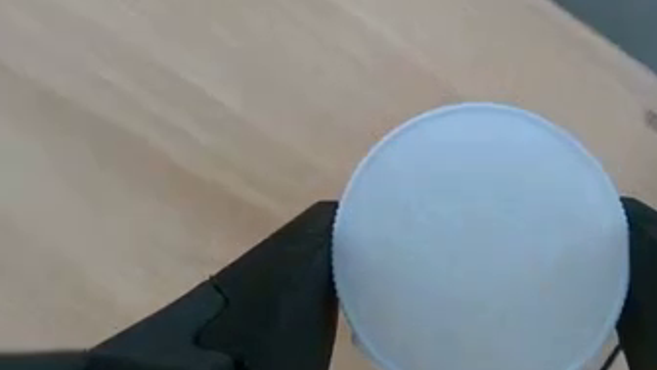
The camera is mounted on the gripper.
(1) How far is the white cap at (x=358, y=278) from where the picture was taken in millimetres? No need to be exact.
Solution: 94
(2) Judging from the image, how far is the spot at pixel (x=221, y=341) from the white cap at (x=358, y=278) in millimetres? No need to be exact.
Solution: 33
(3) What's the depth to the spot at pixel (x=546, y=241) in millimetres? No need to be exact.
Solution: 89
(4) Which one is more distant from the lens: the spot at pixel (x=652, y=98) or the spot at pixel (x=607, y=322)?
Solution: spot at pixel (x=652, y=98)
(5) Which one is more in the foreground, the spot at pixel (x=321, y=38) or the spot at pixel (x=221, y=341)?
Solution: spot at pixel (x=221, y=341)
